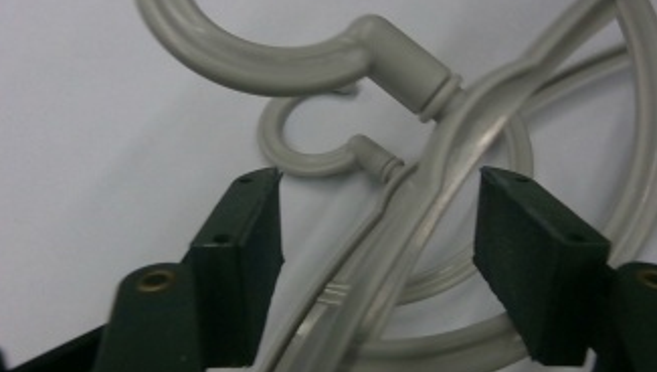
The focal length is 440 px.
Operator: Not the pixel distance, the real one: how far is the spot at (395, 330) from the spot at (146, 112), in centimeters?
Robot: Roughly 17.7 centimeters
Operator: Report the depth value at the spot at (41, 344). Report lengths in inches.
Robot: Roughly 7.7 inches
